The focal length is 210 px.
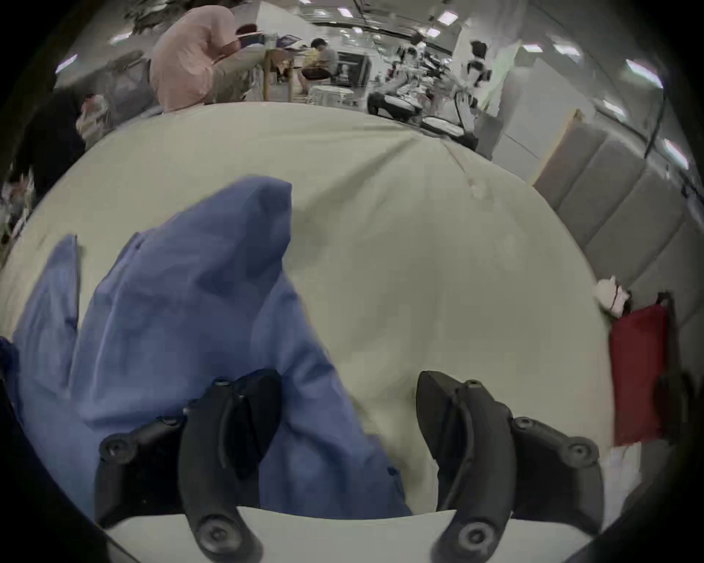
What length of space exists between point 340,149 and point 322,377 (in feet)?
0.795

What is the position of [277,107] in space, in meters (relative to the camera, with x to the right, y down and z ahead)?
(-0.154, -0.362, 0.316)

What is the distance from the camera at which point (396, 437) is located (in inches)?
2.95

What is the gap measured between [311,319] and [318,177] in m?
0.134

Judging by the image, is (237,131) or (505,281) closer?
(505,281)

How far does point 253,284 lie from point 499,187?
1.439 ft

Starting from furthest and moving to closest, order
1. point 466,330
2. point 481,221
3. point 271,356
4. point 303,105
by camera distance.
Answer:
1. point 303,105
2. point 481,221
3. point 466,330
4. point 271,356

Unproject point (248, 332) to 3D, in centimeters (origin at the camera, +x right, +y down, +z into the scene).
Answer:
(-4.9, 2.4, 9.0)

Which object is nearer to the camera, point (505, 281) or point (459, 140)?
point (505, 281)

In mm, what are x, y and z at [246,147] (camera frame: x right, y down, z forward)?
(-120, -153, 187)

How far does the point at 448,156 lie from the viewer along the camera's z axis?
0.322 m

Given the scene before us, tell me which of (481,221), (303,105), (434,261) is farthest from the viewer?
(303,105)

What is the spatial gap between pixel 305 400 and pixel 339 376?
19 mm

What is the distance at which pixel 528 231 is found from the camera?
0.775 ft

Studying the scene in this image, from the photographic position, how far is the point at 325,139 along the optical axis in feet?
0.765

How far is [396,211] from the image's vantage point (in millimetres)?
167

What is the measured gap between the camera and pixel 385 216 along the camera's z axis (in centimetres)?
15.9

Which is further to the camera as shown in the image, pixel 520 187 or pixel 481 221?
pixel 520 187

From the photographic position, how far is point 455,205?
0.669ft

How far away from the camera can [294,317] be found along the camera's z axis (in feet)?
0.318

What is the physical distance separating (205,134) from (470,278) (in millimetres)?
373

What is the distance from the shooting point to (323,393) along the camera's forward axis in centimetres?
8.1

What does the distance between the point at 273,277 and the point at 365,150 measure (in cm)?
21.4
